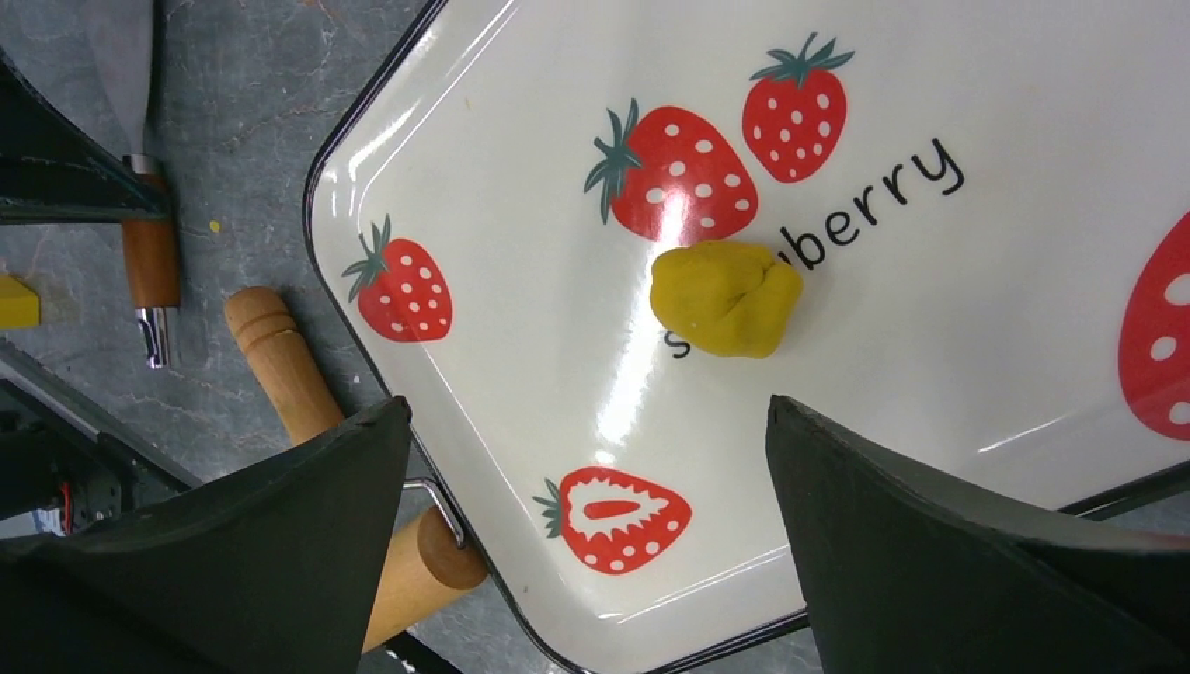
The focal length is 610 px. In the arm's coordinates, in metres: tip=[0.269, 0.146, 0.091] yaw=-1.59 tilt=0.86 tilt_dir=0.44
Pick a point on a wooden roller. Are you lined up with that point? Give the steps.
Wooden roller: at (435, 572)
Spot straight below the gripper: (691, 359)
Error right in the image: about -0.099 m
Error up in the image: about -0.093 m
Image right, in the arm's axes = (cos(yaw), sin(yaw)) = (cos(-1.59), sin(-1.59)) = (-0.019, -1.000)
Image up, in the arm's axes = (-sin(yaw), cos(yaw)) = (1.000, -0.019)
Move = error right * image right + error up * image up = -0.099 * (-0.019, -1.000) + (-0.093) * (1.000, -0.019) = (-0.091, 0.101) m
New position = tip + move = (0.269, 0.146) + (-0.091, 0.101) = (0.178, 0.247) m
Distance to move = sqrt((-0.091)^2 + 0.101^2) = 0.136 m
Lined up (within 0.02 m)? 0.136 >= 0.02, so no
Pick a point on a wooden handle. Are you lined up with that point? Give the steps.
Wooden handle: at (150, 238)
Spot straight below the gripper: (691, 359)
Error right in the image: about -0.325 m
Error up in the image: about 0.048 m
Image right, in the arm's axes = (cos(yaw), sin(yaw)) = (cos(-1.59), sin(-1.59)) = (-0.019, -1.000)
Image up, in the arm's axes = (-sin(yaw), cos(yaw)) = (1.000, -0.019)
Move = error right * image right + error up * image up = -0.325 * (-0.019, -1.000) + 0.048 * (1.000, -0.019) = (0.054, 0.324) m
New position = tip + move = (0.269, 0.146) + (0.054, 0.324) = (0.323, 0.470) m
Distance to move = sqrt(0.054^2 + 0.324^2) = 0.328 m
Lined up (within 0.02 m)? 0.328 >= 0.02, so no
